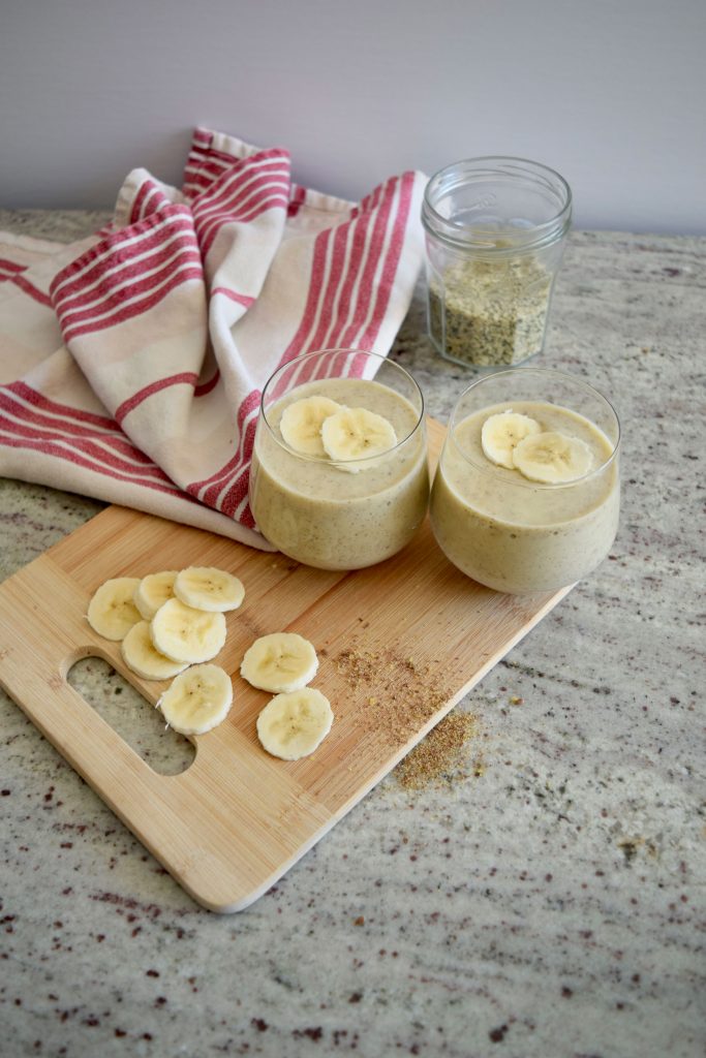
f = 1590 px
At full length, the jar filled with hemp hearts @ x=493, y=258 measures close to 5 inches.
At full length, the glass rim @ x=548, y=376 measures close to 3 inches.
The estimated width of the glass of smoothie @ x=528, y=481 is 3 inches.
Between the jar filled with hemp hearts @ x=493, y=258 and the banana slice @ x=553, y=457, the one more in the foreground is the banana slice.
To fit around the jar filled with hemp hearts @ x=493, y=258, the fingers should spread 3 inches.
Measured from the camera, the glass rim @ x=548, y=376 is 31 inches away.
